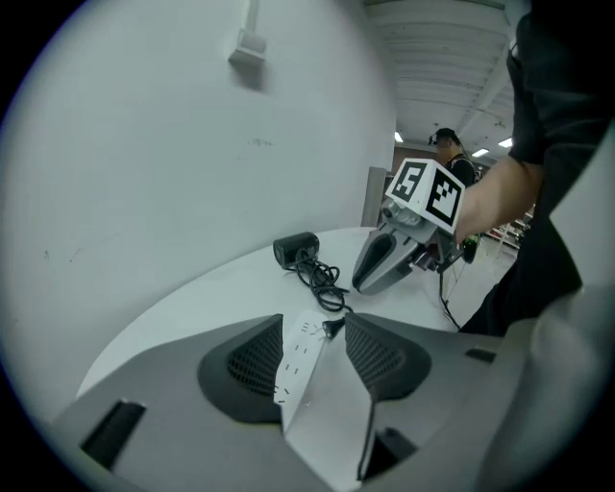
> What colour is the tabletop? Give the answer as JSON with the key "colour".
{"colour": "white"}
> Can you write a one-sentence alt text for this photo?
Two grippers work over a white table next to a wall, with a corded black adapter on the tabletop.
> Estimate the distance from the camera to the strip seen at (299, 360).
Estimated at 6.7 in.
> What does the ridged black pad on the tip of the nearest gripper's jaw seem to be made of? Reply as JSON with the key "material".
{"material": "rubber or plastic"}
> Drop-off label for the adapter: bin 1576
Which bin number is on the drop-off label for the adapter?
Bin 1576
